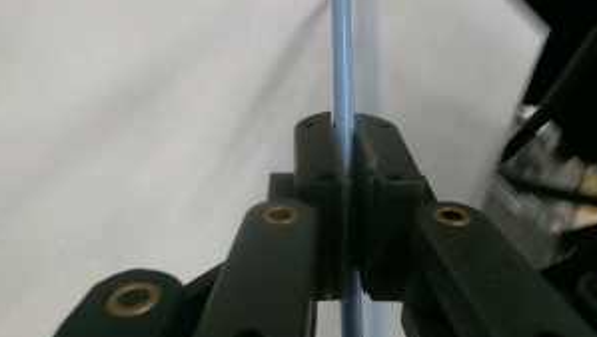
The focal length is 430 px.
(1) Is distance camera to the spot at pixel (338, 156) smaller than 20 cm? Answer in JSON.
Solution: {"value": true}
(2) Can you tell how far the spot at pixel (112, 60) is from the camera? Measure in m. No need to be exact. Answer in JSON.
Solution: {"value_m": 0.19}
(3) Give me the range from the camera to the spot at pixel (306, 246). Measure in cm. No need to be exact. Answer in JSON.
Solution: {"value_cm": 7}
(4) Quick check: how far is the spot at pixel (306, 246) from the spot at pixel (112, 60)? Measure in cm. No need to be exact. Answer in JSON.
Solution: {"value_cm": 15}
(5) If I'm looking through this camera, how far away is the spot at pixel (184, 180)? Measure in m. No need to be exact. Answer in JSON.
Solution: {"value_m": 0.18}
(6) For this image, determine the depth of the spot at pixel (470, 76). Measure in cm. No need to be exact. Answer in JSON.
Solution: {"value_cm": 32}
